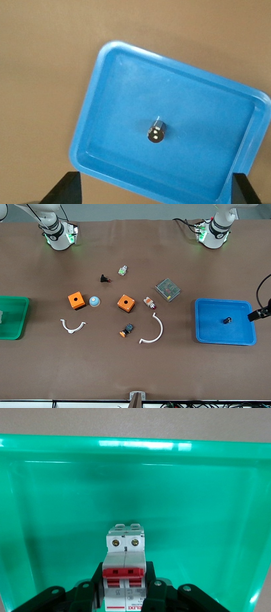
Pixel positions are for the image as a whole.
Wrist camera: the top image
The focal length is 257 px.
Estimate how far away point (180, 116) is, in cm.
49.9
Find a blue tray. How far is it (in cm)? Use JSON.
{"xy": [209, 120], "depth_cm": 49.6}
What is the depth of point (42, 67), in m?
0.503
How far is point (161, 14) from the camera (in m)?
0.477
